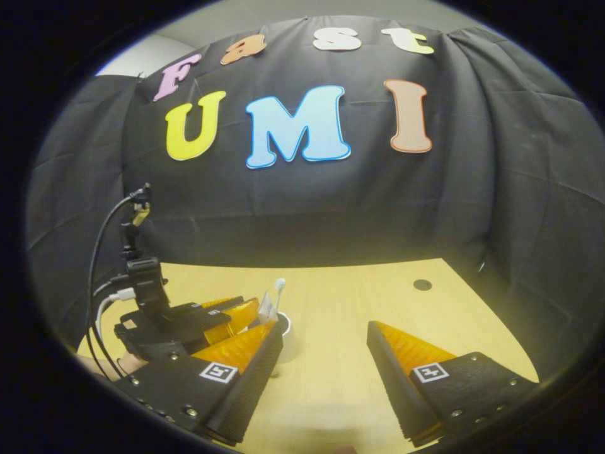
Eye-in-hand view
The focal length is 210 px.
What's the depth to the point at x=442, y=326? 27.5 cm
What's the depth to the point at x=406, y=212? 56.4 cm
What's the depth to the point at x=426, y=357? 6.9 cm
